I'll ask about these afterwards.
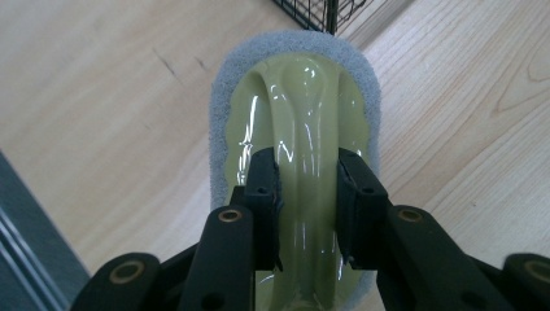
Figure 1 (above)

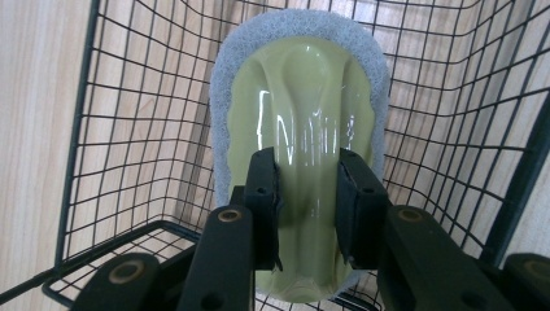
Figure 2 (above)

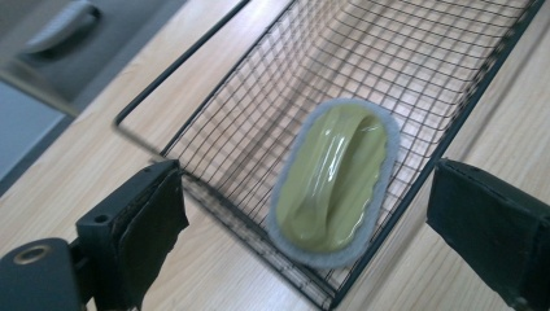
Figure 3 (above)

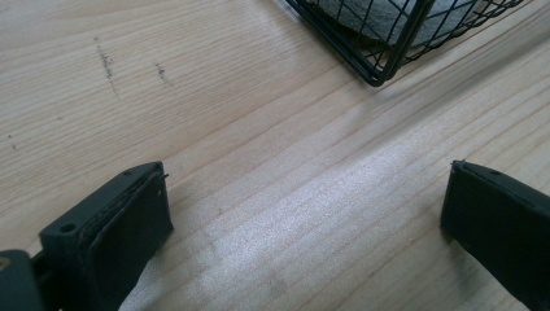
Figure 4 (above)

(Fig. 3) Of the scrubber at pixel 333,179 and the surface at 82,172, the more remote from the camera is the surface at 82,172.
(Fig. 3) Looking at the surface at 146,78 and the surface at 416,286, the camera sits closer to the surface at 416,286.
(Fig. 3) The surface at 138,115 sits 33 cm from the camera.
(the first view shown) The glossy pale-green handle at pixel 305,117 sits 9 cm from the camera.
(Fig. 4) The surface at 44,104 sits 12 cm from the camera.
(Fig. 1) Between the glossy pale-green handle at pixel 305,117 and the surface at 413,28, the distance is 15 cm.
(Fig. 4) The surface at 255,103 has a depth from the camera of 12 cm.
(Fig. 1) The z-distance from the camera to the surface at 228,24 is 21 cm.
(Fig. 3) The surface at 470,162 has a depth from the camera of 21 cm.
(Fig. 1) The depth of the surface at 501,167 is 17 cm.
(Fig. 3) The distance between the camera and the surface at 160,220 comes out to 8 cm.
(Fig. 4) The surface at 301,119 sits 12 cm from the camera.
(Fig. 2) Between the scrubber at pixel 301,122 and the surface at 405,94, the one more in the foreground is the scrubber at pixel 301,122.
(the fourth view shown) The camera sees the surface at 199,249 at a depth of 9 cm.
